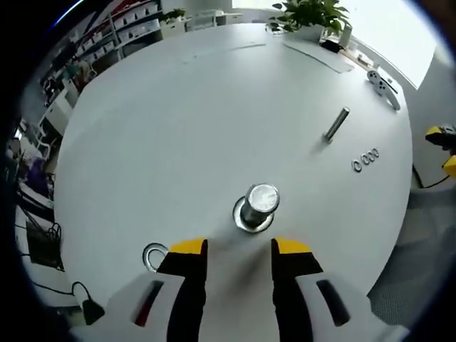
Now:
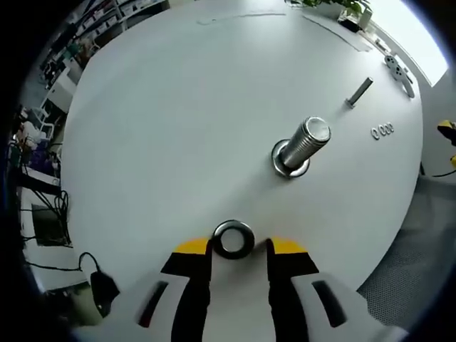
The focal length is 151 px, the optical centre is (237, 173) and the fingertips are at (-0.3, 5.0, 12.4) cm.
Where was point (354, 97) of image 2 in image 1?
[330, 132]
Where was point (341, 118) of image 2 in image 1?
[318, 155]
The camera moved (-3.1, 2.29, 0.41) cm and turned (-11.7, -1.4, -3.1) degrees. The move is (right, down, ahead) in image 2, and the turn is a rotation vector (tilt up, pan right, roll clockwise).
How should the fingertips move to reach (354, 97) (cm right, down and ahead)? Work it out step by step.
In image 1: (330, 132)
Lens distortion: too large to triangulate
Estimated depth ≈ 14.3 cm
Right of the camera ≈ 16.4 cm
Down from the camera ≈ -10.5 cm
From the fingertips = (right, down, depth) - fingertips = (16.4, -10.5, 14.3) - (-0.3, 5.0, 12.4) = (16.7, -15.5, 1.9) cm
Between the fingers? no
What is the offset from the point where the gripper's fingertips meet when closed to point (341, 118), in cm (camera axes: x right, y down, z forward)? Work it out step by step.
In image 1: (318, 155)
Lens distortion: too large to triangulate
Estimated depth ≈ 15.5 cm
Right of the camera ≈ 13.8 cm
Down from the camera ≈ -7.2 cm
From the fingertips = (right, down, depth) - fingertips = (13.8, -7.2, 15.5) - (-0.3, 5.0, 12.4) = (14.1, -12.2, 3.1) cm
Between the fingers? no
